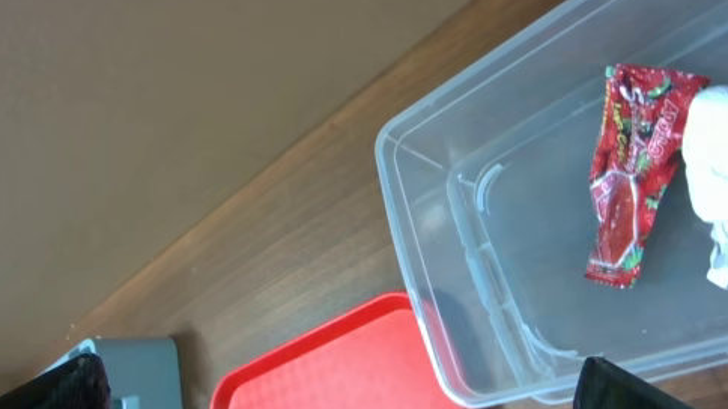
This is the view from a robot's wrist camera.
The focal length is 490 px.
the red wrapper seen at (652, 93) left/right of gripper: Right.
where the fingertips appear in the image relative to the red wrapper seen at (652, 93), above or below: Below.
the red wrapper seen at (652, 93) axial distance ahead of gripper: 22.6 cm.
